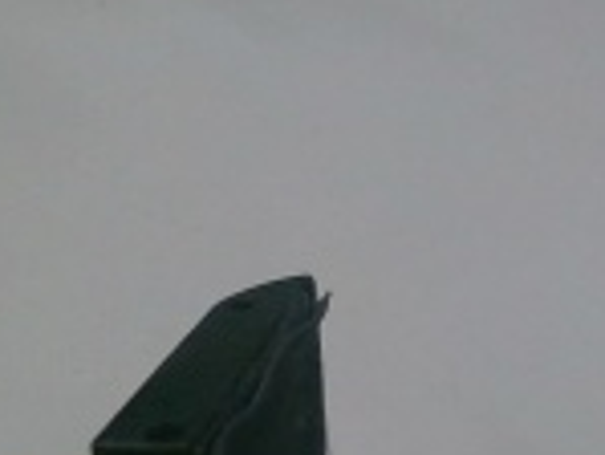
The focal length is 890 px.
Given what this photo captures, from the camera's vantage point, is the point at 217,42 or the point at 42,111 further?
the point at 217,42

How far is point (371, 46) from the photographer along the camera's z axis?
35.8cm

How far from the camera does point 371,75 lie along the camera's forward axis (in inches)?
13.33

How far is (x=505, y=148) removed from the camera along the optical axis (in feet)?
1.003

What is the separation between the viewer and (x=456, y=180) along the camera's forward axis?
28.5cm

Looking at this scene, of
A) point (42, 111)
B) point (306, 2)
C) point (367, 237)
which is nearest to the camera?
point (367, 237)

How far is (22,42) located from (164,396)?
273 mm

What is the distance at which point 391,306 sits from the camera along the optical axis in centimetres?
23.4

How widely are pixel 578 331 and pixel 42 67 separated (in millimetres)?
194

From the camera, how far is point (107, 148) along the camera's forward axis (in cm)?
28.1

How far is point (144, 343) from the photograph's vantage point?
0.218 m

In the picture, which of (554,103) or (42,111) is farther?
(554,103)

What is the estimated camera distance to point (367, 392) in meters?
0.209

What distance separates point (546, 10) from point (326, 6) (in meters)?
0.109

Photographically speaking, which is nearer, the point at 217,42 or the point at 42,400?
the point at 42,400

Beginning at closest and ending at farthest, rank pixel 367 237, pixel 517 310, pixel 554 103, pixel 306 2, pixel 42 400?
1. pixel 42 400
2. pixel 517 310
3. pixel 367 237
4. pixel 554 103
5. pixel 306 2

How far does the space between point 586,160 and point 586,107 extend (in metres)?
0.041

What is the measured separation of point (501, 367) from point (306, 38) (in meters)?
0.182

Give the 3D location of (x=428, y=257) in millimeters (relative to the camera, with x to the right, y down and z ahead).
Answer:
(36, 9, 251)

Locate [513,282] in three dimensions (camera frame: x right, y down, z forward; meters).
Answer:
(0.060, 0.015, 0.247)

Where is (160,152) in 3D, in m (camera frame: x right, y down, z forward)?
(-0.040, -0.022, 0.283)

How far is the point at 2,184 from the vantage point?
0.860 ft

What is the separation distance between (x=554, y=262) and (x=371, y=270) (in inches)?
2.20
